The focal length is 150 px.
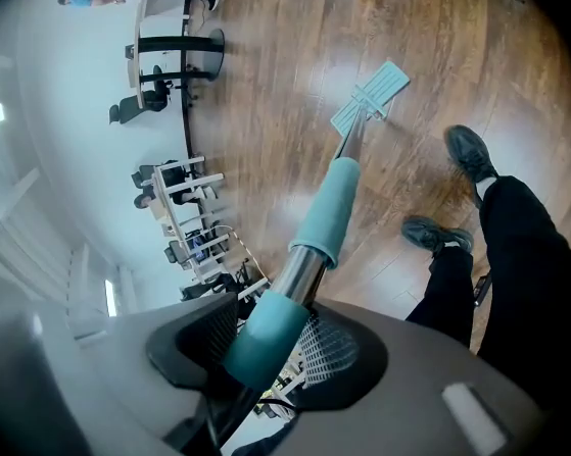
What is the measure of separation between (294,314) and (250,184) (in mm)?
1009

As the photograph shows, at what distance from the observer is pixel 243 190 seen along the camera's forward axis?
110.2 centimetres

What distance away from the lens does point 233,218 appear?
4.938ft

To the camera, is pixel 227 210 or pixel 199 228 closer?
pixel 227 210

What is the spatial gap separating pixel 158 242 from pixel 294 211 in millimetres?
2679

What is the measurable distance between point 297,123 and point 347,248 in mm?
541

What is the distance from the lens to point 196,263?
207.2 cm

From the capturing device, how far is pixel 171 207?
1.139m

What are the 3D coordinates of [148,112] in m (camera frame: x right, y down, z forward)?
(-1.553, -1.344, 1.117)

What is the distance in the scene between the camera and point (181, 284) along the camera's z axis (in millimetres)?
2516

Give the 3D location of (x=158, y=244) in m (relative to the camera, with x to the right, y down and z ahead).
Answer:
(-2.225, 0.304, 2.212)

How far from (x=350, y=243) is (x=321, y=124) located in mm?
457

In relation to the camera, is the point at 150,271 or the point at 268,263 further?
the point at 150,271

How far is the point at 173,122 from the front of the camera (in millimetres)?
1388

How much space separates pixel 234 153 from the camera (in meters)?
1.003

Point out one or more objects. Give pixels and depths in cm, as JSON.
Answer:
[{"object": "teal sleeve", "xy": [267, 335], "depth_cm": 6.9}]

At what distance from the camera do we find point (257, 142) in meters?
0.770
